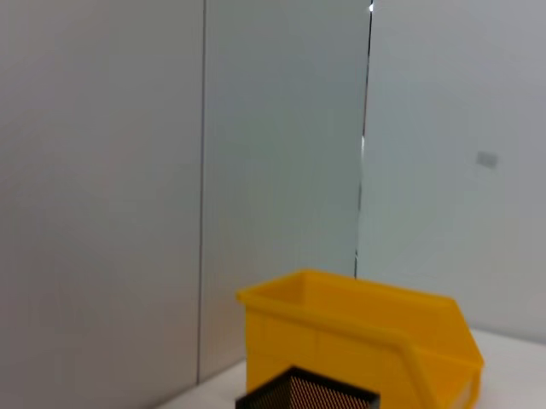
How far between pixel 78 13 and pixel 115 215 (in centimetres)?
17.4

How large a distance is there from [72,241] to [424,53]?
25.29 inches

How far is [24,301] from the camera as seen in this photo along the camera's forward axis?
0.414 m

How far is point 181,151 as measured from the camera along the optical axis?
53.9 cm

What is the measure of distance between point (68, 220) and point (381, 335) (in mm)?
283

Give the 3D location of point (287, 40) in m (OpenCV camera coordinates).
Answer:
(0.027, -0.219, 0.684)

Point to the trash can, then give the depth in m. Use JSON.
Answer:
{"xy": [358, 340], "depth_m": 0.465}

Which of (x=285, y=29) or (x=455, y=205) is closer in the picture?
(x=285, y=29)

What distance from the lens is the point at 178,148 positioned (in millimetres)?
535

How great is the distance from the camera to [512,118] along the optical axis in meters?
0.781

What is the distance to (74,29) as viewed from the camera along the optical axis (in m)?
0.424

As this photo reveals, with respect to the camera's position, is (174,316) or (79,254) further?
(174,316)

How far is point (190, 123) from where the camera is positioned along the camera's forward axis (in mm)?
547

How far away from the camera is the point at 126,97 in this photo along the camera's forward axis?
1.555ft

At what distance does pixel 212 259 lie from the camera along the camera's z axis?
1.956 feet

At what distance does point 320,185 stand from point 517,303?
1.140 feet

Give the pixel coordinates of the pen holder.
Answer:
[307, 397]

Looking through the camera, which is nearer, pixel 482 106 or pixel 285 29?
pixel 285 29

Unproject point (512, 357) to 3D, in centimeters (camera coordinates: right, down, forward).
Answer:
(33.3, 20.5, 71.5)
